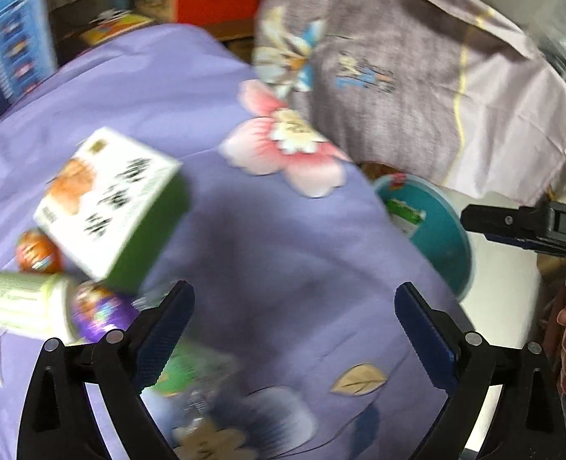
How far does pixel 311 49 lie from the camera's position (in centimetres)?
38.5

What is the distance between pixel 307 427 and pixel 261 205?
0.195m

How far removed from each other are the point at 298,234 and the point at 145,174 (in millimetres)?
135

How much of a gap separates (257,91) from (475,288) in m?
1.065

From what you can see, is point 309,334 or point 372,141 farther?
point 372,141

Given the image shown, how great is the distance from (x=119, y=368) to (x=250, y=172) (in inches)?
8.25

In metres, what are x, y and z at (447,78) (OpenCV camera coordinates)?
(0.363, -0.331, 0.400)

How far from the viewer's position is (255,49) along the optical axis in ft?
1.318

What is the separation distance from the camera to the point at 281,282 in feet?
0.664

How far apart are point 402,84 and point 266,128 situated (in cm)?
34.6

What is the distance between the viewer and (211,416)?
0.485 feet

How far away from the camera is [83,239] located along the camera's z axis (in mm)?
127

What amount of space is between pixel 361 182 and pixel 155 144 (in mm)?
221

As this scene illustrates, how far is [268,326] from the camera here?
0.186 meters

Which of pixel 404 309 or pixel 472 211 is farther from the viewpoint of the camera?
pixel 472 211

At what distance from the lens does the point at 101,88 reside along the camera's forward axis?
23.3 centimetres

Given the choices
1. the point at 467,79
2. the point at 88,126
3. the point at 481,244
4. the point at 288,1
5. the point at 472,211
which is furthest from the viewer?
the point at 481,244

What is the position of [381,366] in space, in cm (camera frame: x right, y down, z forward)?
(8.4, 12.0, 18.7)

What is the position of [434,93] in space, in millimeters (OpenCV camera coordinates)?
(325, -288, 416)

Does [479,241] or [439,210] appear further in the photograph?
[479,241]

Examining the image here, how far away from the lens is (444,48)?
1.305ft

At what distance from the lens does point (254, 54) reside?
41.2cm

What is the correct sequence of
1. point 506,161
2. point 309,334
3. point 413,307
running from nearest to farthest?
1. point 413,307
2. point 309,334
3. point 506,161
